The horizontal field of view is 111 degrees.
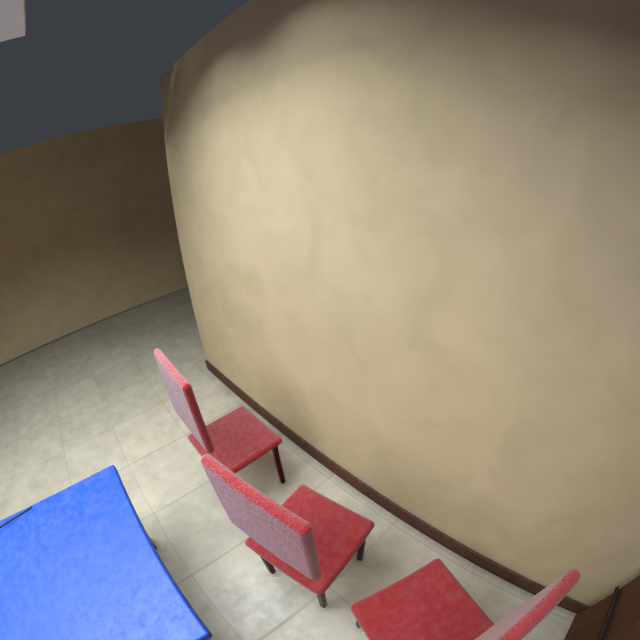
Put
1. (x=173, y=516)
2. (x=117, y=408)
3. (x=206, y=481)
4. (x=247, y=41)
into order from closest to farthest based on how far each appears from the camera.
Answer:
(x=247, y=41), (x=173, y=516), (x=206, y=481), (x=117, y=408)

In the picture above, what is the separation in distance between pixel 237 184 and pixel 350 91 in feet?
3.300

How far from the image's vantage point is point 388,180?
3.716 ft

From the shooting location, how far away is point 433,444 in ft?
4.748

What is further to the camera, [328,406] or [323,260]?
[328,406]

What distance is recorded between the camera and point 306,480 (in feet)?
7.281

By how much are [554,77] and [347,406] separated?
1.805 metres

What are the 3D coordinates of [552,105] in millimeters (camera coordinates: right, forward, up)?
(647, 616, 597)

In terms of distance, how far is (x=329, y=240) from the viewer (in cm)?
147.7

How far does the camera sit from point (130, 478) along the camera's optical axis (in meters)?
2.173

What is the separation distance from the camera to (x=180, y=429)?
271.6cm

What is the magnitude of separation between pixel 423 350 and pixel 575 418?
67.6 centimetres

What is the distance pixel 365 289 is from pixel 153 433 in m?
2.436

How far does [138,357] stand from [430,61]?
4.315 meters

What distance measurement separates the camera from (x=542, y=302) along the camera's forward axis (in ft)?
2.867

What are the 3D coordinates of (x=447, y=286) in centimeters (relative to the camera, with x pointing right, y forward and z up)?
(46.0, 112.4, 12.1)

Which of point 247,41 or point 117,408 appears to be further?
point 117,408

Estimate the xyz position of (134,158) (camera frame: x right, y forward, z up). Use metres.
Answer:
(-3.193, 4.574, 2.780)

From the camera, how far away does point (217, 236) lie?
228.1 centimetres

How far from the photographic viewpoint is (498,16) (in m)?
0.574

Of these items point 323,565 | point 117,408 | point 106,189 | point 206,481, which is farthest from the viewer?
point 106,189

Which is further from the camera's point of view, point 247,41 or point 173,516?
point 173,516

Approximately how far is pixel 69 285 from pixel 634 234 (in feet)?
21.004
